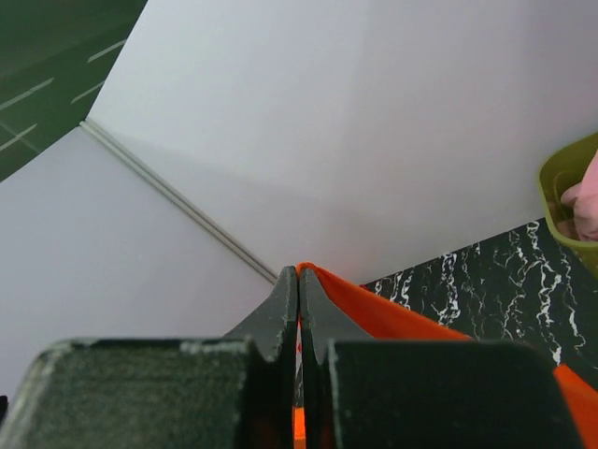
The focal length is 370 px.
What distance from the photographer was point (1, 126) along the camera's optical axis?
231.5cm

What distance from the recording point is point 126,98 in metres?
0.913

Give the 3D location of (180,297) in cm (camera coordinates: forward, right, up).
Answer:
(103.1, -34.4, -19.6)

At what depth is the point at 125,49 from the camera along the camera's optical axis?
0.816m

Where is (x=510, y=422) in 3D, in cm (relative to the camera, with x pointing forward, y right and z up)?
(3.0, 1.7, -1.6)

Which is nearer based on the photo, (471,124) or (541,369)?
(541,369)

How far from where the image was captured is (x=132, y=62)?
83.5cm

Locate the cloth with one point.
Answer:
(392, 313)

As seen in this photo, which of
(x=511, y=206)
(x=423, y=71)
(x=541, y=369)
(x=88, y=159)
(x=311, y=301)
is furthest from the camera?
(x=88, y=159)

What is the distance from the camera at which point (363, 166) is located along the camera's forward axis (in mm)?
872

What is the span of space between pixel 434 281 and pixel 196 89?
75.6cm

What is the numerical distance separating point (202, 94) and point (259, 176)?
24.7cm

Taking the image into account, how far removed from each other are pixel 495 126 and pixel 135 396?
2.732 feet

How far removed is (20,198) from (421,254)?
1.034 meters

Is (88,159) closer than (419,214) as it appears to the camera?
No

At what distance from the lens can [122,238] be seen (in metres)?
0.985

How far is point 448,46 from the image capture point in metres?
0.651

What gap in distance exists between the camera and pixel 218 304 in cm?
110.0
